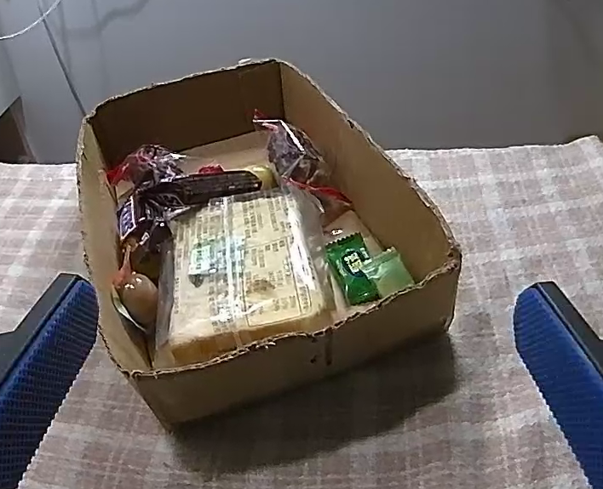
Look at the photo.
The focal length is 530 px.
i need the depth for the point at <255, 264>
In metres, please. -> about 0.275 m
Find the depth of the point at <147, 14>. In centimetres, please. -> about 71.3 cm
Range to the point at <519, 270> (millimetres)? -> about 305 mm
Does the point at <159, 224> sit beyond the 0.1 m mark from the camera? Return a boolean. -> true
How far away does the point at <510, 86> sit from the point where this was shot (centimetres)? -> about 75.0 cm
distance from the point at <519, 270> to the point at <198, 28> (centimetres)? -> about 61.2 cm
